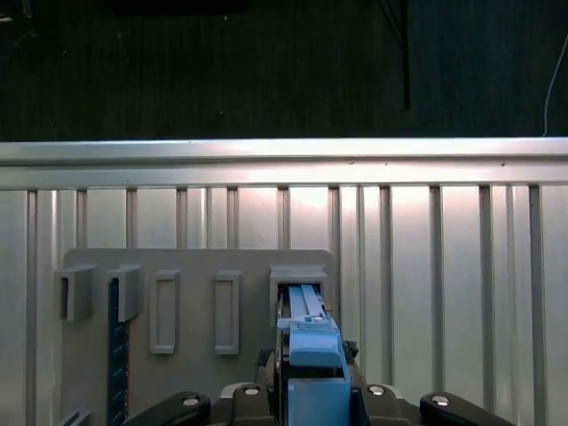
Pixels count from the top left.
The point at column 232, row 307 is at a depth of 25.7cm.
Along the camera's viewing axis, the point at column 357, row 393 is 11.0cm out.
Of the point at column 326, row 185 and the point at column 435, row 64, the camera is farther from the point at column 435, row 64.
The point at column 1, row 107 lies at roughly 109.0cm from the camera.
The distance from the camera to the point at column 343, row 147 is 27.6cm.
The distance between the lens and the point at column 473, row 306 is 27.4cm.
